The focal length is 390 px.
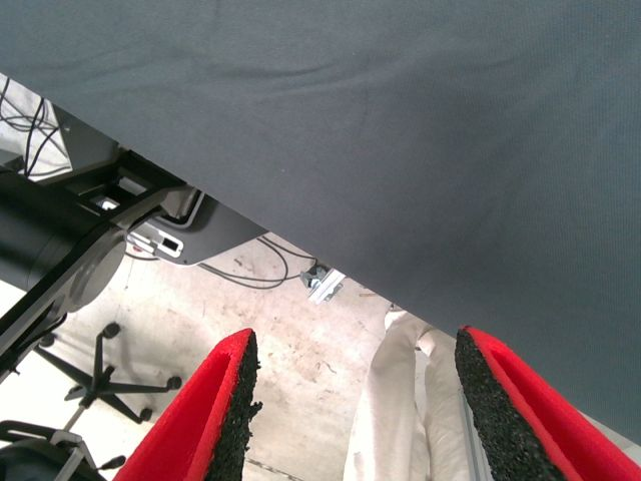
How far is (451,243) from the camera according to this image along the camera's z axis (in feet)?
0.692

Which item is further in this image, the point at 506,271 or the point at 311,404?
the point at 311,404

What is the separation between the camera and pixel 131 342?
196.2 centimetres

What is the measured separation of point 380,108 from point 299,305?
1474mm

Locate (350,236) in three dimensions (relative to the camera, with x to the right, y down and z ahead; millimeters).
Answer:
(16, -6, 219)

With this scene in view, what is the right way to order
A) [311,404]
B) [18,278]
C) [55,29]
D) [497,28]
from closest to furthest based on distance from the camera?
[497,28] < [55,29] < [18,278] < [311,404]

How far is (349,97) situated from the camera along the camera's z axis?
0.178 m

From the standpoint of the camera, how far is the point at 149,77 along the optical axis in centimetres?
18.5

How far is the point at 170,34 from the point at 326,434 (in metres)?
2.329

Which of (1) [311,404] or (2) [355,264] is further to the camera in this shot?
(1) [311,404]

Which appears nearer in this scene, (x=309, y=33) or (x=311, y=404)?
(x=309, y=33)

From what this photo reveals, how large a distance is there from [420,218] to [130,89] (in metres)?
0.161

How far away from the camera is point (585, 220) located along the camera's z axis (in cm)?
19.2

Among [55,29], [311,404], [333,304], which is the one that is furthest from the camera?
[311,404]

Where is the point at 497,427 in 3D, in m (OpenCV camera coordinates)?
(0.034, 0.035, 0.073)

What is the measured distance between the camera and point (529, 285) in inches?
8.56

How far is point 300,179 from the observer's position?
20.5cm

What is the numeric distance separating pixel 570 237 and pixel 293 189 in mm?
147

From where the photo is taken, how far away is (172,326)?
1827 millimetres

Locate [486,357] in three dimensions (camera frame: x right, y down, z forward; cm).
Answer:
(3.4, 2.3, 8.0)

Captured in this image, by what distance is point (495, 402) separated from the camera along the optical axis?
7.4cm

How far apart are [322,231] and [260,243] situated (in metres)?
1.257
